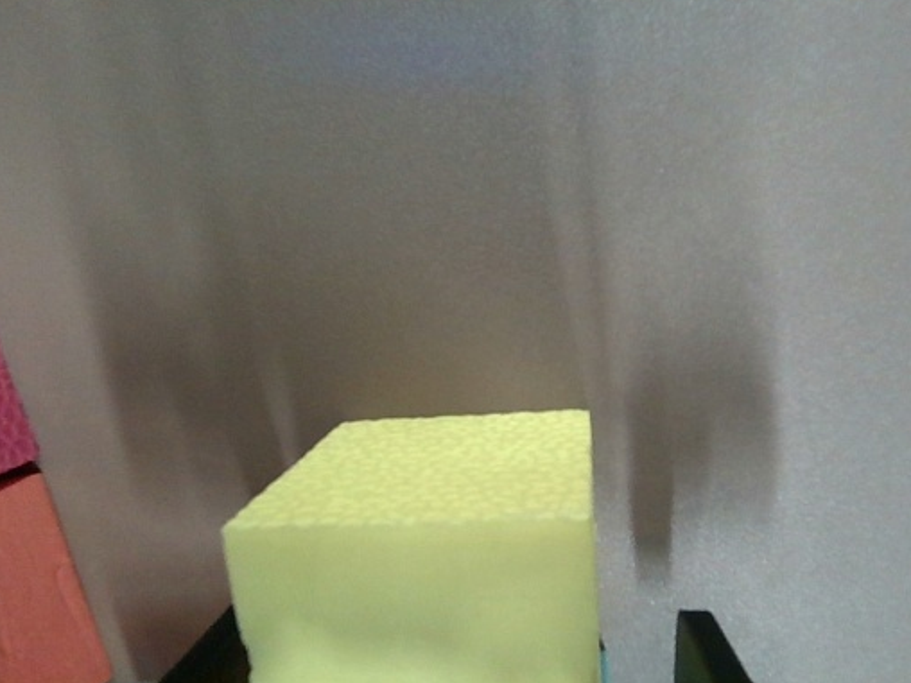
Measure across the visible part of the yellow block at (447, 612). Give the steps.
Real span ~ 5.9 cm
Endpoints: (239, 622), (595, 606)
Apparent span = sqrt((595 - 239)**2 + (622 - 606)**2) = 356 px
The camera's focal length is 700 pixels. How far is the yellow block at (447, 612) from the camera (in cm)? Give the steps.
Distance from the camera = focal length * real span / apparent span = 700 * 5.9 / 356 = 11.6 cm
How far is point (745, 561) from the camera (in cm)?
16.5
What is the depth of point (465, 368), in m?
0.160
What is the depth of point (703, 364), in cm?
15.4
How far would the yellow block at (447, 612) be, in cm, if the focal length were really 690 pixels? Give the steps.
Distance from the camera = focal length * real span / apparent span = 690 * 5.9 / 356 = 11.4 cm
